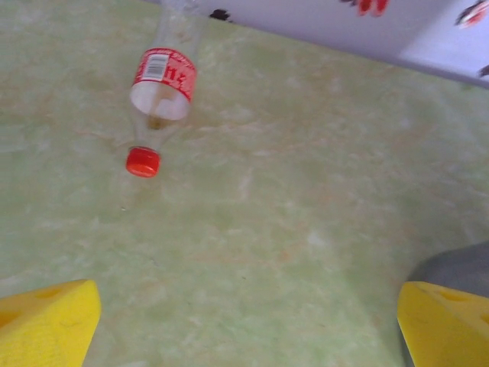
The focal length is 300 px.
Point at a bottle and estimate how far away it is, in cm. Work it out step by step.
Pixel: (162, 89)
Edge pixels: (133, 81), (192, 92)
Size in the image = √((192 − 133)² + (92 − 81)²) = 60 px
Physical size ≈ 5.8 cm
Distance = focal length × physical size ÷ size in the image = 300 × 5.8 ÷ 60 = 29.0 cm
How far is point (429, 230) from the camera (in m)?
0.386
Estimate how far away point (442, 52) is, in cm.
49.8
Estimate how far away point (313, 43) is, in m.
0.464
